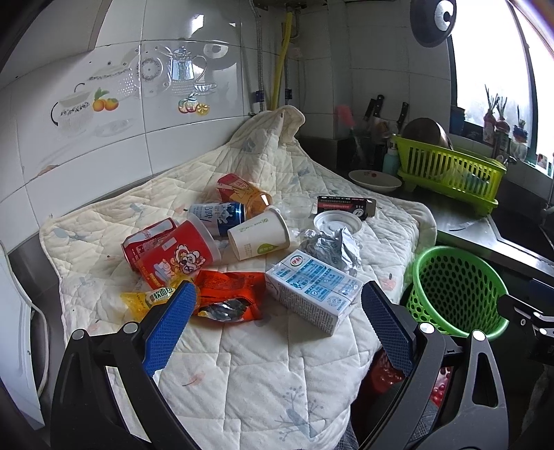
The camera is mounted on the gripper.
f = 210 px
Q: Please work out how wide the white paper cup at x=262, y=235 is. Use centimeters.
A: 5.9 cm
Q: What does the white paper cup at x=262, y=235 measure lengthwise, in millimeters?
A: 91 mm
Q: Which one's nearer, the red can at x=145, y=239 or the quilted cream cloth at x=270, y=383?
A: the quilted cream cloth
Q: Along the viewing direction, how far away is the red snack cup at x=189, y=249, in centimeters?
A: 27.8 cm
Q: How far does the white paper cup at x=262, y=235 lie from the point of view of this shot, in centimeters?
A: 32.5 cm
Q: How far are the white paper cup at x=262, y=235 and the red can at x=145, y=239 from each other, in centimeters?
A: 19.6 cm
